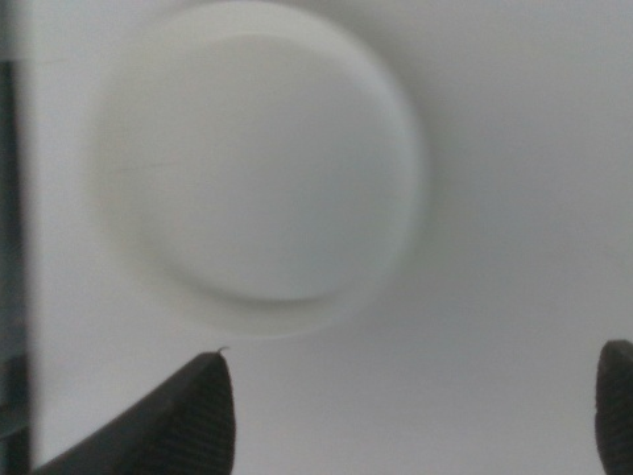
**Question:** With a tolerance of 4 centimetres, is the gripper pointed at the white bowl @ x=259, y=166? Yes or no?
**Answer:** No

